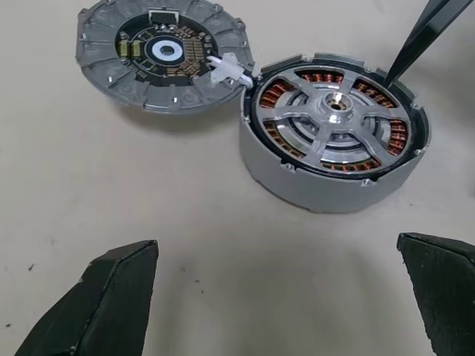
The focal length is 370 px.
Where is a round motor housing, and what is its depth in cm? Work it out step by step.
Position in the image: (332, 141)
Edges: (256, 81), (402, 184)
Apparent size = √((402 − 256)² + (184 − 81)²) = 179 px
Real size ≈ 8.5 cm
Depth = focal length × real size ÷ apparent size = 370 × 8.5 ÷ 179 = 17.6 cm
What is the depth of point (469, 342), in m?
0.073
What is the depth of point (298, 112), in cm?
16.9
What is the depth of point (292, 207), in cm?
17.6
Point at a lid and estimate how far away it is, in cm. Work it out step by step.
Position in the image: (149, 43)
Edges: (77, 39), (253, 61)
Apparent size = √((253 − 77)² + (61 − 39)²) = 177 px
Real size ≈ 8.3 cm
Depth = focal length × real size ÷ apparent size = 370 × 8.3 ÷ 177 = 17.4 cm
